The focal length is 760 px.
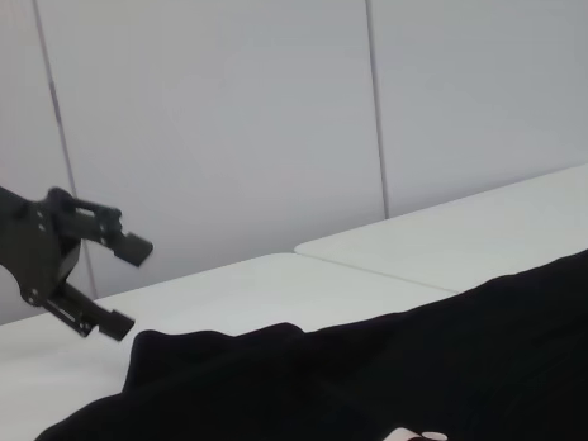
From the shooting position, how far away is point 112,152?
86.4 cm

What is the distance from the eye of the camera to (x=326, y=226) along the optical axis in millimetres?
1013

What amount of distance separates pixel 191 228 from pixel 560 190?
0.510 meters

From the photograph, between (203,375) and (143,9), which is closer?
(203,375)

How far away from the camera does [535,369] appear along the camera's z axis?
496mm

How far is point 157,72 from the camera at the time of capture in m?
0.878

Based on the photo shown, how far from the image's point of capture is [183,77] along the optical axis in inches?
35.16

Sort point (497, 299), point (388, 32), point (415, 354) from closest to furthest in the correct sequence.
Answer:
point (415, 354) < point (497, 299) < point (388, 32)

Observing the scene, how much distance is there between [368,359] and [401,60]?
587mm

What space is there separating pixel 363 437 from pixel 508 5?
0.838 metres

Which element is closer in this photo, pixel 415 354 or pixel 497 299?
pixel 415 354

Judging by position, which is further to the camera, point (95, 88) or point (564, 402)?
point (95, 88)

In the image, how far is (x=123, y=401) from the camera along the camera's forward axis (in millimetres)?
493

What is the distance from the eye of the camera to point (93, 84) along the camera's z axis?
84.5cm

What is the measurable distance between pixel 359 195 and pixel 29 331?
47.1 cm

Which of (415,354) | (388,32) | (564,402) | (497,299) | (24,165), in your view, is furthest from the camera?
(388,32)

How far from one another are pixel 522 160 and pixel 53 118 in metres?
0.683

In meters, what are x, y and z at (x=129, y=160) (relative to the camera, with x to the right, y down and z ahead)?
(-0.186, -0.068, 0.875)

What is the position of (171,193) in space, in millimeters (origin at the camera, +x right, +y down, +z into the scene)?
(-144, -32, 904)

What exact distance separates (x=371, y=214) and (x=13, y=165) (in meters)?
0.466

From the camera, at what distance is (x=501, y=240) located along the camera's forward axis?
84.2 cm

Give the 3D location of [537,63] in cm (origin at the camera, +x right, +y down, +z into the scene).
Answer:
(35.6, -22.8, 114.3)

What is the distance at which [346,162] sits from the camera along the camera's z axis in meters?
1.015
